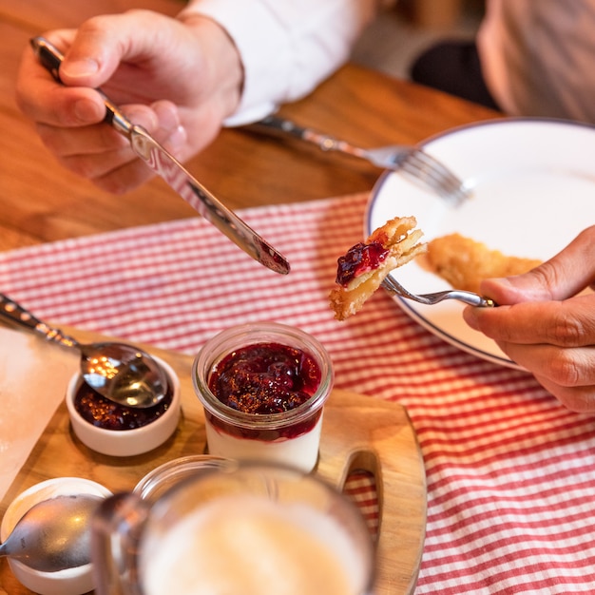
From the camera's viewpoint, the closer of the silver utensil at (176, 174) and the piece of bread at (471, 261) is the silver utensil.
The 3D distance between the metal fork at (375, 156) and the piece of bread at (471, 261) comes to 5 inches.
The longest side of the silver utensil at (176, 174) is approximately 7 inches.
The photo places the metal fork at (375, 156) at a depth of 33 inches.
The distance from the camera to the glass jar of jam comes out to 24 inches.
